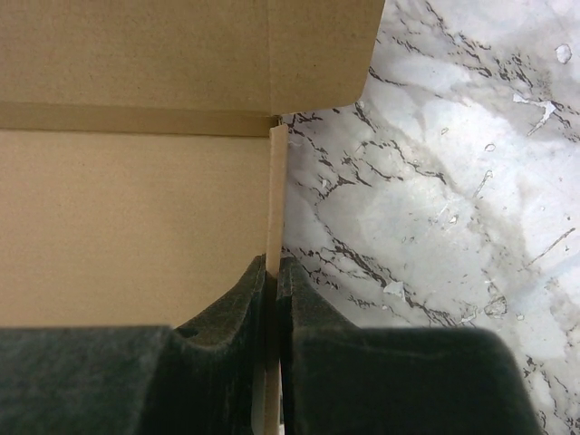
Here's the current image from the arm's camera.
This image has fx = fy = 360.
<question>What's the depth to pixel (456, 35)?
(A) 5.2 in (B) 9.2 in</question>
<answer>A</answer>
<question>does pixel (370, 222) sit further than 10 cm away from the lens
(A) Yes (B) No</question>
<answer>A</answer>
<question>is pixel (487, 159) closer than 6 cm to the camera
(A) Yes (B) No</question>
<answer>B</answer>
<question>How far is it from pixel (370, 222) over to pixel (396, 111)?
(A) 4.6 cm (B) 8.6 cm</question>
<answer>A</answer>
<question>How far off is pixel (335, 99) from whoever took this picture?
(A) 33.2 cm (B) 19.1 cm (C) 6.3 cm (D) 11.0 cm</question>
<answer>D</answer>
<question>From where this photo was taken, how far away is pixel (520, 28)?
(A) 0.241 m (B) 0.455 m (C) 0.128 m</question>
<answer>C</answer>
